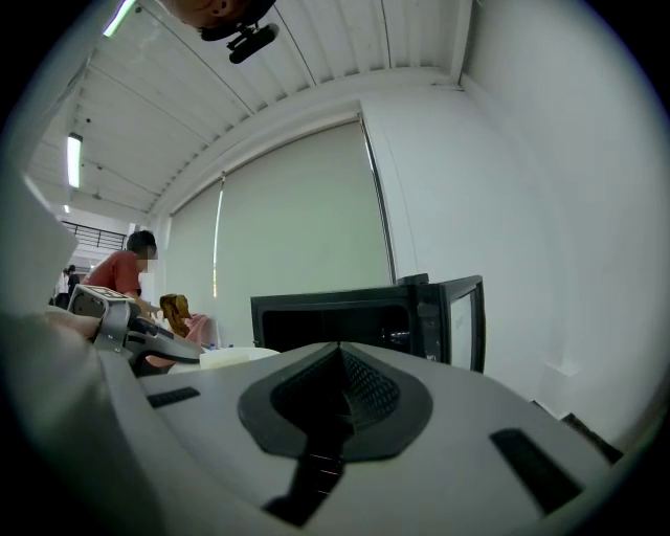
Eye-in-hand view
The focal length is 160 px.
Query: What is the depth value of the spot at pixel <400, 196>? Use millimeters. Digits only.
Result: 817
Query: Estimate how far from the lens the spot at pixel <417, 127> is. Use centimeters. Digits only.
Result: 82.3
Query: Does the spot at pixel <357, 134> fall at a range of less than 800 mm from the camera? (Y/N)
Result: N.
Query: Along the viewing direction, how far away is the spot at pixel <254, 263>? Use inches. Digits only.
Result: 51.4
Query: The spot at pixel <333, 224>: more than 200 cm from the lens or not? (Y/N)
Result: N.
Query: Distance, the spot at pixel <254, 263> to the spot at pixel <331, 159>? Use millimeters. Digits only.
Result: 1120
